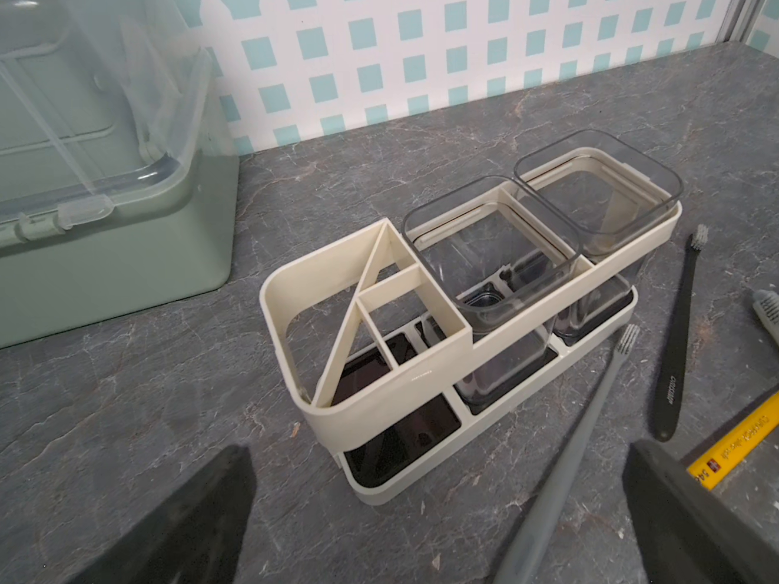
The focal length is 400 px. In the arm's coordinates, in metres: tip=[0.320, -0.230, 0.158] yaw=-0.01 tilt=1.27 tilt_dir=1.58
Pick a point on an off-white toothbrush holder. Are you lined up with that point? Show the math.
Off-white toothbrush holder: at (393, 398)
Where the gripper would land if lowered straight down: (454, 578)
Gap right in the image ≈ -0.019 m
Gap up in the image ≈ 0.040 m
Image right, in the arm's axes = (cos(yaw), sin(yaw)) = (cos(-0.01), sin(-0.01)) = (1.000, -0.010)
Image up, in the arm's axes = (-sin(yaw), cos(yaw)) = (0.010, 1.000)
Move = gap right * image right + gap up * image up = -0.019 * (1.000, -0.010) + 0.040 * (0.010, 1.000) = (-0.019, 0.040) m
Target = tip + move = (0.320, -0.230) + (-0.019, 0.040) = (0.301, -0.190) m
Length of the move = sqrt((-0.019)^2 + 0.040^2) = 0.044 m
Lined up (within 0.02 m)? 0.044 >= 0.02, so no
